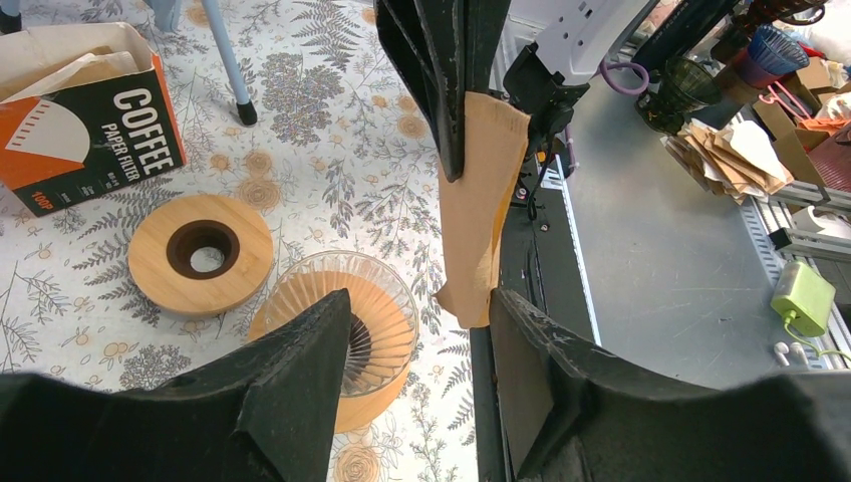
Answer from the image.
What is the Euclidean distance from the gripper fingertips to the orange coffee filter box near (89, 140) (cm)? approximately 36.3 cm
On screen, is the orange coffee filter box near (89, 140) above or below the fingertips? above
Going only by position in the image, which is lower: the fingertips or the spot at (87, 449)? the spot at (87, 449)
